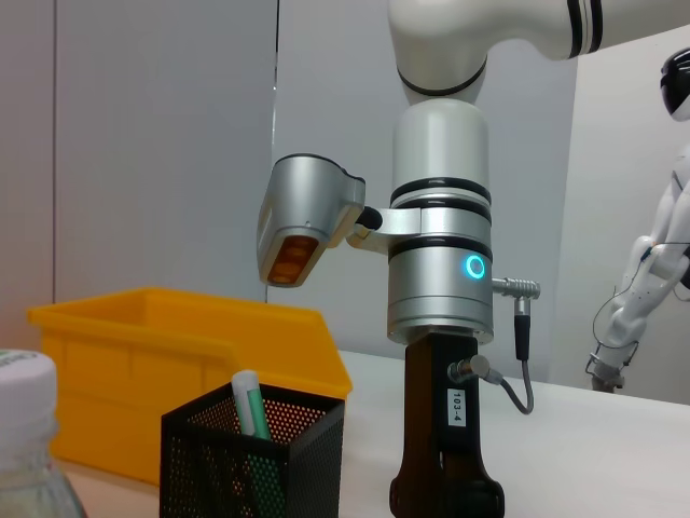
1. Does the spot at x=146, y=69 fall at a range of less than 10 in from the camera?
No
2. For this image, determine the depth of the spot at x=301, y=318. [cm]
56.0 cm
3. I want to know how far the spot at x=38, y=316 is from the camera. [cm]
49.9 cm
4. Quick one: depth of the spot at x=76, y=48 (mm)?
574 mm
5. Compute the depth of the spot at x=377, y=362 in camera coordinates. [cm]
86.1 cm
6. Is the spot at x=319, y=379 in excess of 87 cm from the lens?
No
